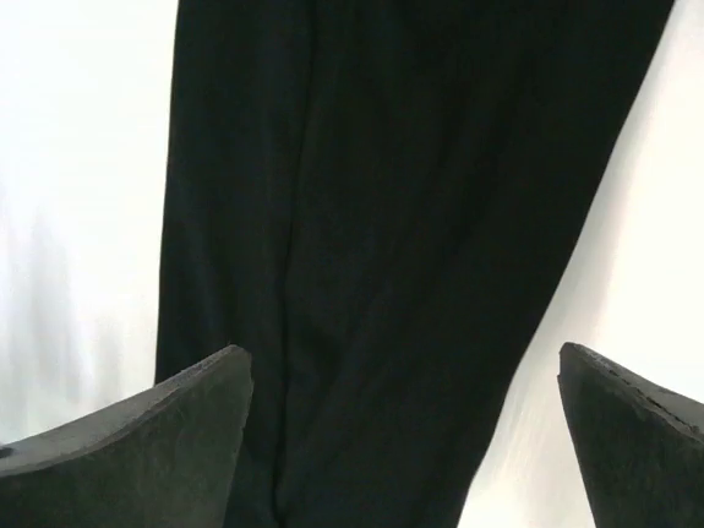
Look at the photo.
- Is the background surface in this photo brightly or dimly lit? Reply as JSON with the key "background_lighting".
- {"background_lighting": "bright"}
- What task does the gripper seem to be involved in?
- It seems to be handling or folding a piece of fabric laid on a surface.
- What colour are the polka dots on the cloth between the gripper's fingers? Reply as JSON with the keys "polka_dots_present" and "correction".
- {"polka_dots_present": false, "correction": "The cloth has no polka dots; it is plain."}
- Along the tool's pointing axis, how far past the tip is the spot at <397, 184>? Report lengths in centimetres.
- 13.3 cm
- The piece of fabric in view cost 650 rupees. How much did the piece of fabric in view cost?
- The piece of fabric cost 650 rupees.
